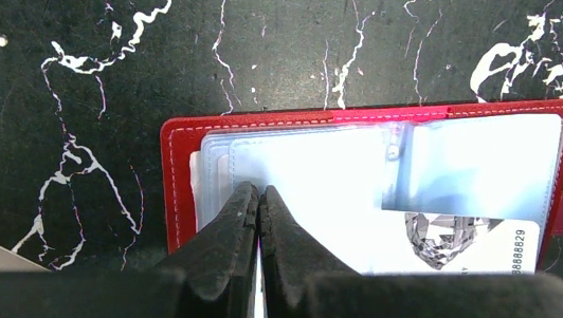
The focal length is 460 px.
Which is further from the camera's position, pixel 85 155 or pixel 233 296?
pixel 85 155

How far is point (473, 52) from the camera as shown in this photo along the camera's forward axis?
16.3cm

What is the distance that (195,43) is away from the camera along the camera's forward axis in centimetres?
13.8

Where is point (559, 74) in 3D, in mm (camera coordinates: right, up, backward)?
(106, 32, -176)

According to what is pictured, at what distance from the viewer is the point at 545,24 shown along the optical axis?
0.17 metres

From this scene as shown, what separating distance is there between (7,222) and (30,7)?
0.07 meters

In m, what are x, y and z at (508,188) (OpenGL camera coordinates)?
(0.086, -0.011, -0.177)

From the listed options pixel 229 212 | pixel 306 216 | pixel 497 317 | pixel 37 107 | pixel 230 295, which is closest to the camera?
pixel 497 317

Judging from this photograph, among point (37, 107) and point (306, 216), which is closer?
point (37, 107)

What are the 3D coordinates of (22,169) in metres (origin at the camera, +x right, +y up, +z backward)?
(-0.082, -0.003, -0.141)

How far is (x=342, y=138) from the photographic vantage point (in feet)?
0.51

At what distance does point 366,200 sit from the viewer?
0.16 m

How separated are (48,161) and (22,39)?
3.8 cm

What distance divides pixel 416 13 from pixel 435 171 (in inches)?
2.22

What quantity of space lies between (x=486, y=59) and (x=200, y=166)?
0.356 ft

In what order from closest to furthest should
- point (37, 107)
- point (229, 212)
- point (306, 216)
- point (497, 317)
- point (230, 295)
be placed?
point (497, 317)
point (230, 295)
point (229, 212)
point (37, 107)
point (306, 216)

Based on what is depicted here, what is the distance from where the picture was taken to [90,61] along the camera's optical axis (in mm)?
133

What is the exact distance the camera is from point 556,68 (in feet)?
0.57

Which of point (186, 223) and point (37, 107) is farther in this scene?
point (186, 223)

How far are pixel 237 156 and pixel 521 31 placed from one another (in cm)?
11.1

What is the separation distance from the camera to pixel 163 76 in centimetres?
14.0

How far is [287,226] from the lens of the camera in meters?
0.10
